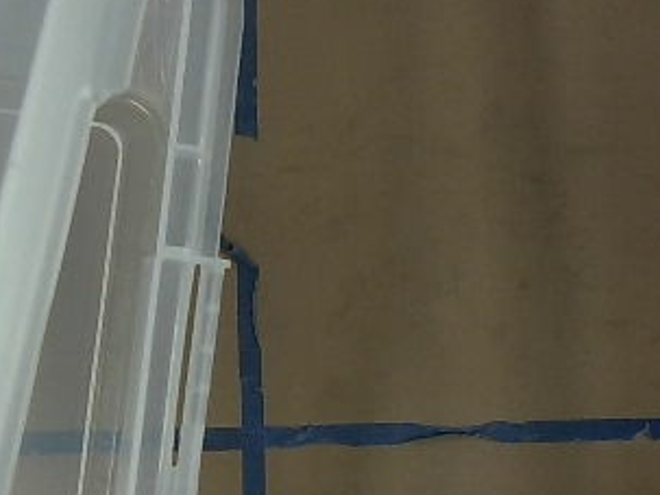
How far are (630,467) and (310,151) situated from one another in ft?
0.670

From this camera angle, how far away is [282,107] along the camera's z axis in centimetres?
45.7

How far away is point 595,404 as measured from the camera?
464 mm

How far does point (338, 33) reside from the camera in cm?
46.2

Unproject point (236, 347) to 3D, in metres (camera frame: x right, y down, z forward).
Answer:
(-0.042, 0.045, 0.448)

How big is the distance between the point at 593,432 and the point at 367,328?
0.114 m

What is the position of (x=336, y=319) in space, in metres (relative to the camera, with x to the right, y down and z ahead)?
(0.003, 0.032, 0.454)

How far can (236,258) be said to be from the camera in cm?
45.0

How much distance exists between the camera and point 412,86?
0.464 metres

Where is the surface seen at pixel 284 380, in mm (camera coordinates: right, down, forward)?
(-21, 60, 449)

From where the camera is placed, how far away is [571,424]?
0.462 meters

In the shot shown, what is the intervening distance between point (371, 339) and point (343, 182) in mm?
72

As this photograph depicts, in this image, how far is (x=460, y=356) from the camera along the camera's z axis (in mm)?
458

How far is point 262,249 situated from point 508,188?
0.115 meters

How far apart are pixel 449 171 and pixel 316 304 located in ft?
0.280

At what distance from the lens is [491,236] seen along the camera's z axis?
1.520 feet

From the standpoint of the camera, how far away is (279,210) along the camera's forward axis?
454mm

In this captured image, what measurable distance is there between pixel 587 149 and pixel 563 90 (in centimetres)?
2.9
